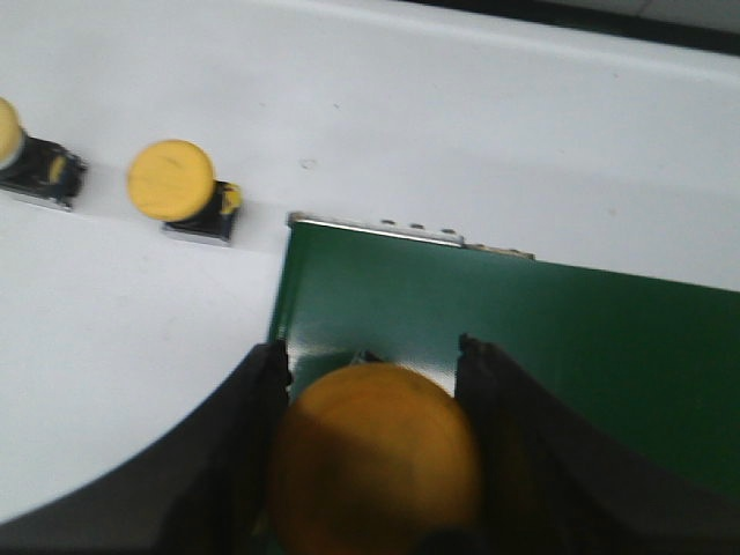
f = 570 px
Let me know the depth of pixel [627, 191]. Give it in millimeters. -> 337 mm.
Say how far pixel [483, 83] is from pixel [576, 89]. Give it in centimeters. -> 5.7 cm.
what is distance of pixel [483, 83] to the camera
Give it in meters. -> 0.348 m.
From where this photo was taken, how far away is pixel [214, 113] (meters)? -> 0.338 m.
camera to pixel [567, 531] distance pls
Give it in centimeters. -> 7.3 cm.
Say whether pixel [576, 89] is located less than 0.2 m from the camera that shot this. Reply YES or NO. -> NO.
